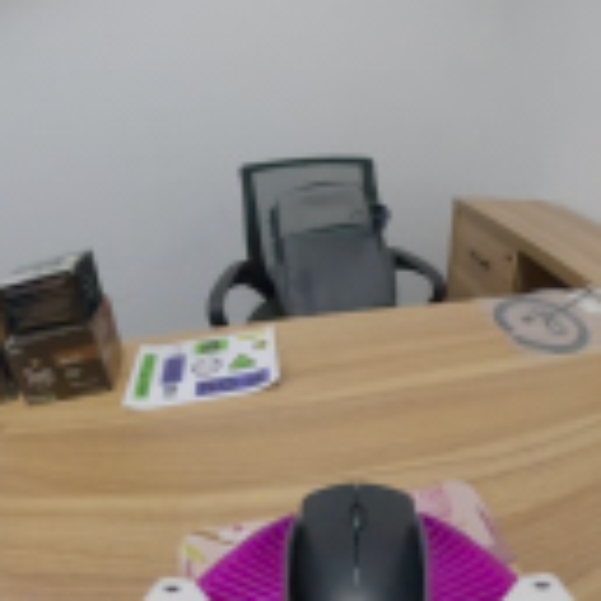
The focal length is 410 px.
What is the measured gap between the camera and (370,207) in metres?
1.189

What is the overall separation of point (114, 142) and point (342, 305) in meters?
1.151

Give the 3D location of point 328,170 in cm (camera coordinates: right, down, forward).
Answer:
(7.6, -41.7, 125.2)

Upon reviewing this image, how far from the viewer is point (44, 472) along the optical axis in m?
0.353

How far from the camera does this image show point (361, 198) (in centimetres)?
118.8

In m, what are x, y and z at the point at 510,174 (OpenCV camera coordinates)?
(0.910, -0.607, 1.613)

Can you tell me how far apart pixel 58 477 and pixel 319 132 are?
4.796ft

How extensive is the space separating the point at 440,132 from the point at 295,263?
93.6 centimetres

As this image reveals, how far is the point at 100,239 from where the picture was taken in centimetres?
156.5

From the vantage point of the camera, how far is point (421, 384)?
17.56 inches

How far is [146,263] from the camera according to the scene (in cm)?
164.2

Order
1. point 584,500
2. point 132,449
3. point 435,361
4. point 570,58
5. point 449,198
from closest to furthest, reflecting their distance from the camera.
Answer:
point 584,500 < point 132,449 < point 435,361 < point 570,58 < point 449,198

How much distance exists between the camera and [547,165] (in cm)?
141.3

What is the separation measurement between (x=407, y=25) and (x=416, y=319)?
1.401m

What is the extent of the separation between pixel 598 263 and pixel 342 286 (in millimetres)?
672

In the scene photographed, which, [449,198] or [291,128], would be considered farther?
[449,198]

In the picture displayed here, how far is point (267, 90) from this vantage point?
1417 mm

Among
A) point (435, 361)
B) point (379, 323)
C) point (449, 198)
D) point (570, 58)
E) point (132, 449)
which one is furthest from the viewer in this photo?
point (449, 198)

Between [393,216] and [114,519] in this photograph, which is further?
[393,216]

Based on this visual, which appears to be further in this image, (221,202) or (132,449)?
(221,202)

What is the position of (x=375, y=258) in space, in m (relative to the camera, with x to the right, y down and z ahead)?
(0.207, -0.122, 1.140)

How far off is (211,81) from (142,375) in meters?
1.290

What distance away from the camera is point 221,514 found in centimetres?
30.9
